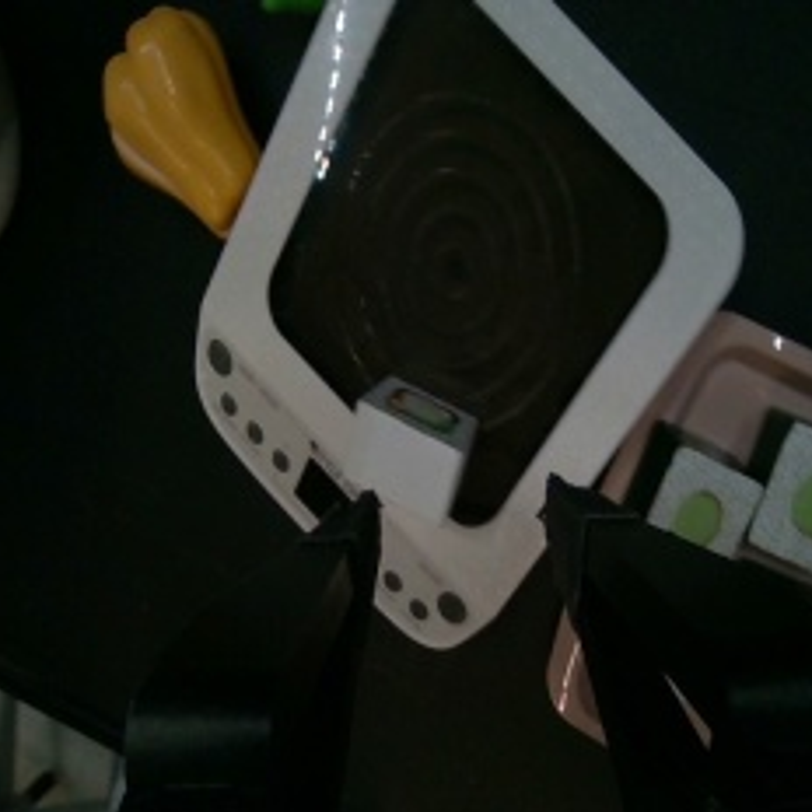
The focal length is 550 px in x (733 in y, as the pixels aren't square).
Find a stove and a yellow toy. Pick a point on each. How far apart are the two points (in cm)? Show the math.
Stove: pixel (474, 299), depth ≈ 22.9 cm
Yellow toy: pixel (183, 127), depth ≈ 23.1 cm
Offset across the image ≈ 13.5 cm
Depth offset = 23.1 - 22.9 = 0.2 cm
Straight-line distance = √(offset across the image² + depth offset²) = √(13.5² + 0.2²) = 13.5 cm
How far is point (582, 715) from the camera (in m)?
0.260
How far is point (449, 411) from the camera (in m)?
0.236
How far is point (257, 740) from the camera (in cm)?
7.0
